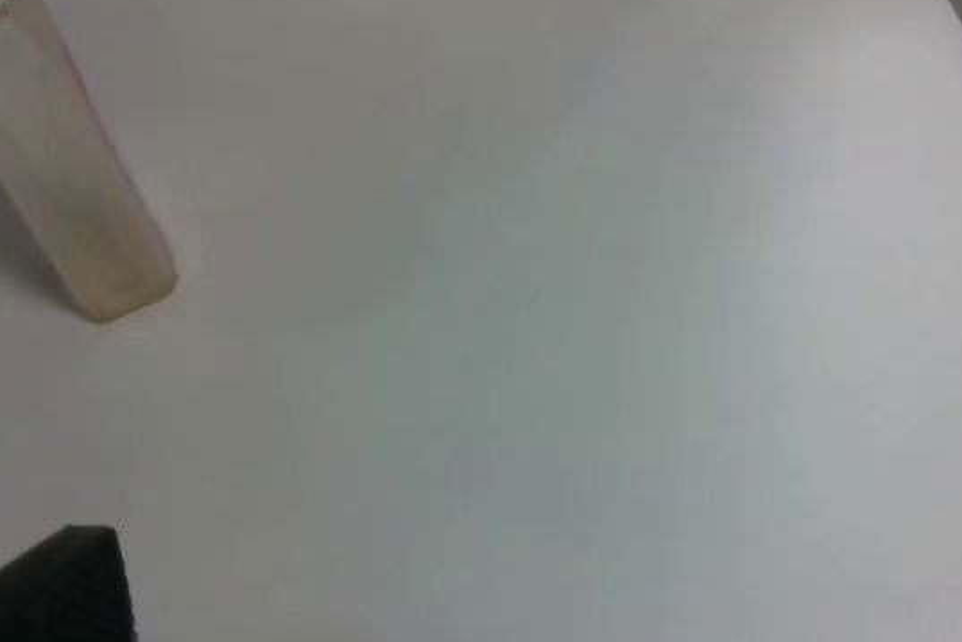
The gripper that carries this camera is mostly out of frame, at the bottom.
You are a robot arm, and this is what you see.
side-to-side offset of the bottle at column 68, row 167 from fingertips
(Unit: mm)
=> 202 to the left
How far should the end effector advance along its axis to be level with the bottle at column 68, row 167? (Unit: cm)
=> 34.3
